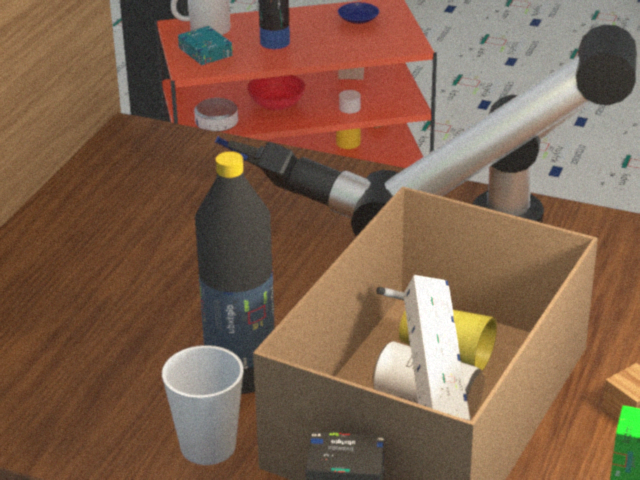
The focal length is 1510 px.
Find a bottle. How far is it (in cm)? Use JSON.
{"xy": [235, 265], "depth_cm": 174.3}
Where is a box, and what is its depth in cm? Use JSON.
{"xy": [435, 347], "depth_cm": 176.8}
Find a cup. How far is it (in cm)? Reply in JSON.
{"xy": [205, 414], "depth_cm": 169.3}
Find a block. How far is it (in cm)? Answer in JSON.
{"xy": [622, 392], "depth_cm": 177.0}
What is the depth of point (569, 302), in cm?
177.7
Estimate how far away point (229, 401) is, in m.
1.697
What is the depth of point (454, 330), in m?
1.796
